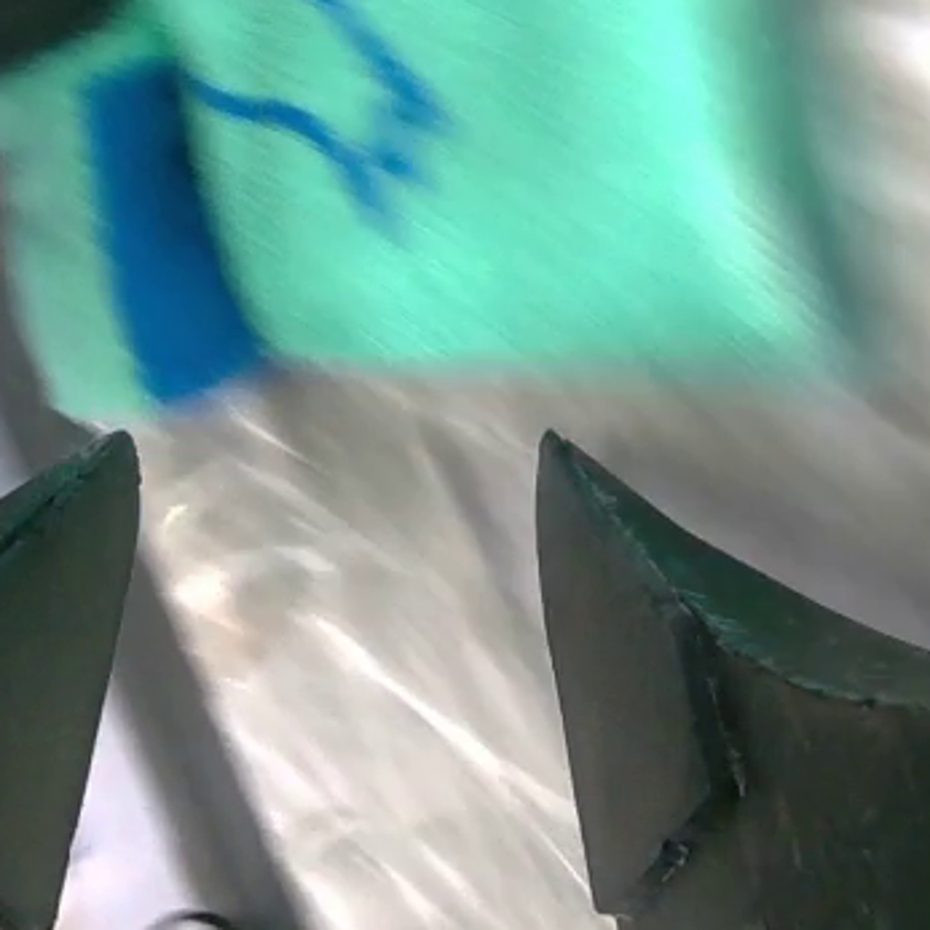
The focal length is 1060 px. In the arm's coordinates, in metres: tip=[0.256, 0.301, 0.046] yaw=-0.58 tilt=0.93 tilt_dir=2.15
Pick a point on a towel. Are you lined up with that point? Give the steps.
Towel: pixel (440, 95)
Going straight down, the gripper lands at: (500, 377)
Offset right in the picture ≈ -0.009 m
Offset up in the picture ≈ 0.046 m
Picture right, in the arm's axes = (cos(yaw), sin(yaw)) = (cos(-0.58), sin(-0.58)) = (0.836, -0.548)
Picture up, in the arm's axes = (-sin(yaw), cos(yaw)) = (0.548, 0.836)
Move = offset right × picture right + offset up × picture up = -0.009 × (0.836, -0.548) + 0.046 × (0.548, 0.836) = (0.018, 0.043) m
Goal = tip + move = (0.256, 0.301) + (0.018, 0.043) = (0.274, 0.344) m
Distance to move = √(0.018² + 0.043²) = 0.047 m
Lined up (within 0.02 m)? 0.047 ≥ 0.02, so no
